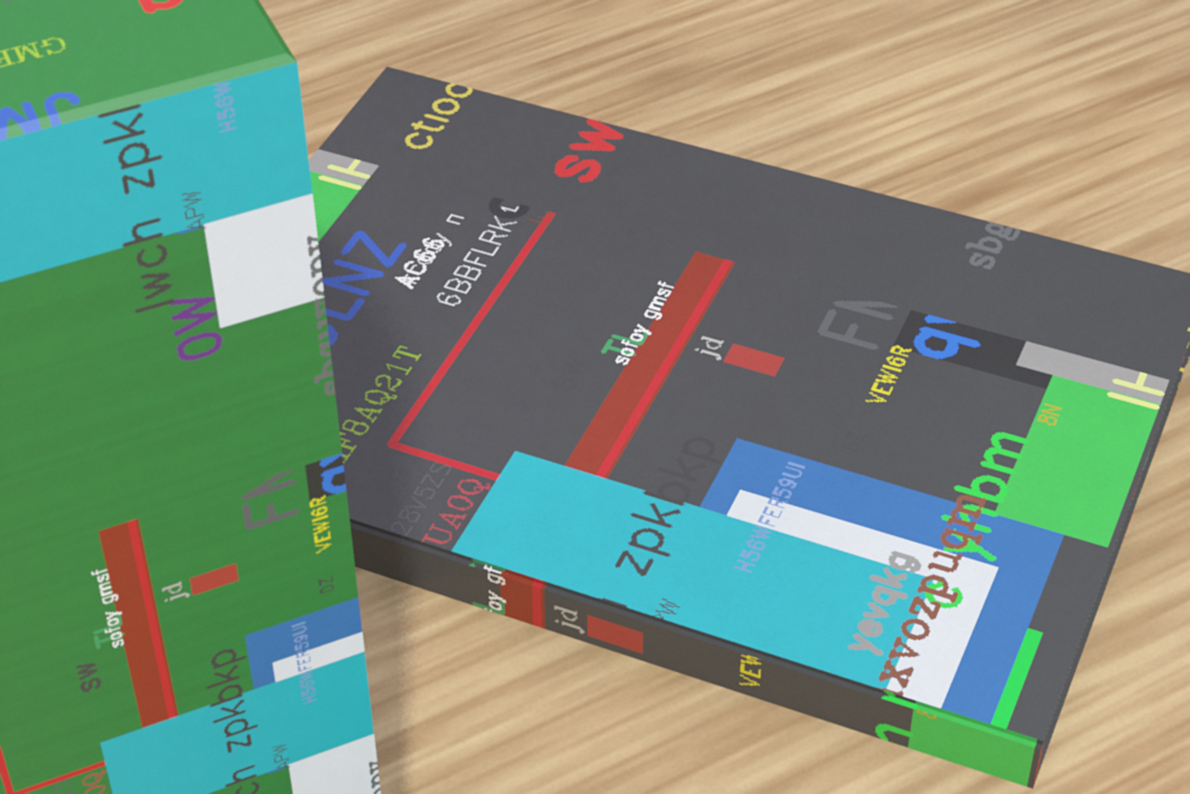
* **the book at <737, 413> depth estimate (metres):** 0.423
* **depth to the spot at <1064, 671> (metres):** 0.380
* **the spot at <211, 554> distance from viewpoint (metres):** 0.274
* **distance from camera to the spot at <776, 664> (metres):** 0.383
* **the spot at <510, 670> distance from the book at <737, 413> (metres):** 0.065
* **the spot at <1064, 671> ↔ the spot at <627, 569> distance (metres):** 0.074
* **camera-to-spot at <1094, 462> distance (metres):** 0.414
* **the spot at <627, 569> distance from lens (metres):** 0.396
